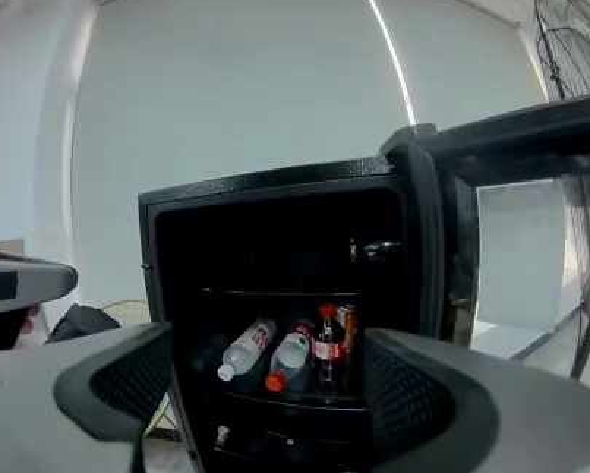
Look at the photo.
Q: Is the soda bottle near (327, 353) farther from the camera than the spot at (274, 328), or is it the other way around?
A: the spot at (274, 328)
